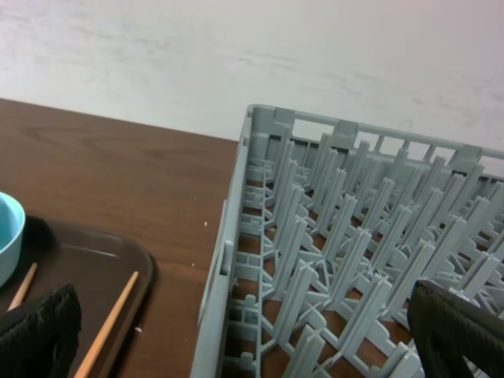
In the wrist view, how should the gripper be shifted to sit in line with the chopstick seen at <96, 348>? Answer in cm. Answer in JSON. Use signs: + is right and up.
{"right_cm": -10.1, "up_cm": -13.4}
From where this photo was taken, how far away is the chopstick seen at <96, 348>? Answer in cm. Answer in JSON.
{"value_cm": 24.2}
